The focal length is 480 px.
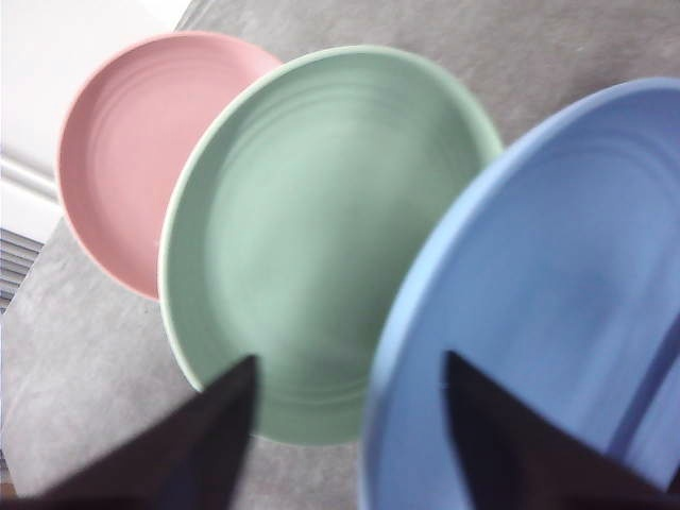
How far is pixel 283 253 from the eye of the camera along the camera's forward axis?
23.6cm

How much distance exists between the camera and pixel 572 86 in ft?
1.07

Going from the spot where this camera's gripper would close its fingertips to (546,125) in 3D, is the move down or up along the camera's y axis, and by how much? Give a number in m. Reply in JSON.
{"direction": "up", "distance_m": 0.060}

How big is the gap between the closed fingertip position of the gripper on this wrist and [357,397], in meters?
0.15

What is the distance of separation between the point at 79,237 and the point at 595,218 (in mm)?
311

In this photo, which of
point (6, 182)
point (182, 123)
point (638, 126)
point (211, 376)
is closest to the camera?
point (638, 126)

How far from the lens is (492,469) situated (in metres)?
0.09

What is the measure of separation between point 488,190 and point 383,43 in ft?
1.29

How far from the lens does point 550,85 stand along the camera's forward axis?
0.34 meters

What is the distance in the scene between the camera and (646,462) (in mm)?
203

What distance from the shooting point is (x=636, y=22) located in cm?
31.6

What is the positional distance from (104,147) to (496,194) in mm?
307

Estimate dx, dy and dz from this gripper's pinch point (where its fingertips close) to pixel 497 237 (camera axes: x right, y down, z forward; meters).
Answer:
(0.042, -0.034, 0.015)

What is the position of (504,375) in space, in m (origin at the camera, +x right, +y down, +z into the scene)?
(0.054, 0.042, 0.166)

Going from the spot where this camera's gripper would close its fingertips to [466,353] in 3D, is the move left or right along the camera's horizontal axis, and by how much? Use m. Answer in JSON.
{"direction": "right", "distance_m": 0.036}

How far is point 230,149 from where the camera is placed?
0.664ft

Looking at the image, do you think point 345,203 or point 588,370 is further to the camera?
point 345,203

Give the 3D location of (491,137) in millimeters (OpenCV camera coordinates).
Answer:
(73, -59, 246)

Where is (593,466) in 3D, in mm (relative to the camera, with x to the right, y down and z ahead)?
(37, 32, 72)

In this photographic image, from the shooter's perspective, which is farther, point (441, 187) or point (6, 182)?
point (6, 182)

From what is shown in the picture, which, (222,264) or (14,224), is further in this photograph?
(14,224)

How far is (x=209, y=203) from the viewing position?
0.674 feet

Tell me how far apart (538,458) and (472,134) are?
198 mm

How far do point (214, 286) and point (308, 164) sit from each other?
0.238 ft

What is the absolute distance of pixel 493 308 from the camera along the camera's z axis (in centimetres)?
15.1

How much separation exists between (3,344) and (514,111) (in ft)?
2.47

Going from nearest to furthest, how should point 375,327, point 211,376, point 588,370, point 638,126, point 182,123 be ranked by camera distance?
point 638,126 → point 588,370 → point 211,376 → point 375,327 → point 182,123
